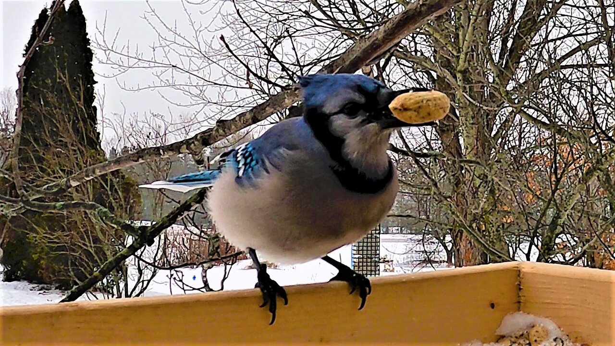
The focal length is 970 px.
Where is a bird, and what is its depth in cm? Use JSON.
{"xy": [308, 181], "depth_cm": 55.0}
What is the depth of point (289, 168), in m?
0.555
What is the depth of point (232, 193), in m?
0.586
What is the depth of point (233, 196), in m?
0.584
